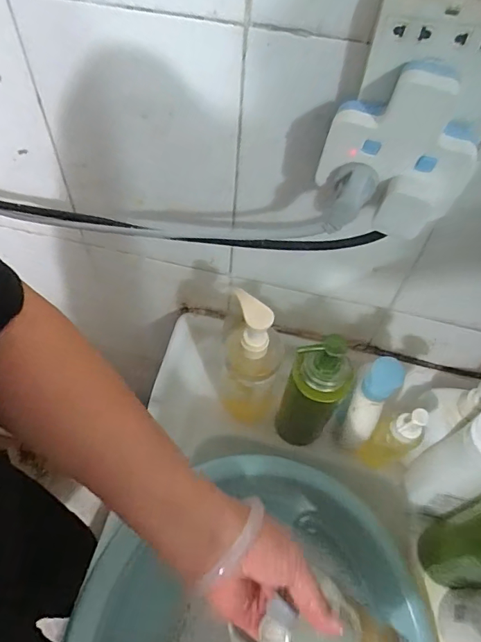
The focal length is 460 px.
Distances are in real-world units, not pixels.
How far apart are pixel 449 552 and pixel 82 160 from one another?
0.553 metres

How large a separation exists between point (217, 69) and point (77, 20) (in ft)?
0.396

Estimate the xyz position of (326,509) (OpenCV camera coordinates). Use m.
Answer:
(0.095, 0.210, 0.522)

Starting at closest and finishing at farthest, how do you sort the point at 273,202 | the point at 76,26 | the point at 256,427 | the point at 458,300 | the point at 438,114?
the point at 438,114 → the point at 76,26 → the point at 273,202 → the point at 458,300 → the point at 256,427

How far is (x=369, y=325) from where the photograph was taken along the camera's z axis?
1.966ft

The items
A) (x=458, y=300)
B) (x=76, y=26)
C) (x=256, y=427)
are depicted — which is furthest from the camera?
(x=256, y=427)

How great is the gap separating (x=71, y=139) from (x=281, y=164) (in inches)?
8.84

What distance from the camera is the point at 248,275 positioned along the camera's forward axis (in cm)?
57.6

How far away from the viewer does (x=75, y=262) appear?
0.633m

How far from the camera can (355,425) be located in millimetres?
522

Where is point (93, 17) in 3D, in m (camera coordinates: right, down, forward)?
(-0.118, -0.244, 0.353)

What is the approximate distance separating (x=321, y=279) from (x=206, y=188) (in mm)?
177

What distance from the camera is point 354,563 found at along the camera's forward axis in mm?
521

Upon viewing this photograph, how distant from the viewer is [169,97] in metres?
0.392

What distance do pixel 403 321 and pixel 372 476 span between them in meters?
0.198

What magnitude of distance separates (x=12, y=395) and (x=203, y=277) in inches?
12.98

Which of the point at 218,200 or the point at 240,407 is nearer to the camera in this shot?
the point at 218,200

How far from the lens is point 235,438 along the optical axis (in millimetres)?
608

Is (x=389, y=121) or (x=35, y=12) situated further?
(x=35, y=12)

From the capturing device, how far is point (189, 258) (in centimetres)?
57.8

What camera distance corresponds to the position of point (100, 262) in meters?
0.623

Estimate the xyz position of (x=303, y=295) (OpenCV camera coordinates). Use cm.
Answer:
(7.9, -3.3, 58.1)

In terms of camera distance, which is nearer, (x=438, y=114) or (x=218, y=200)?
(x=438, y=114)
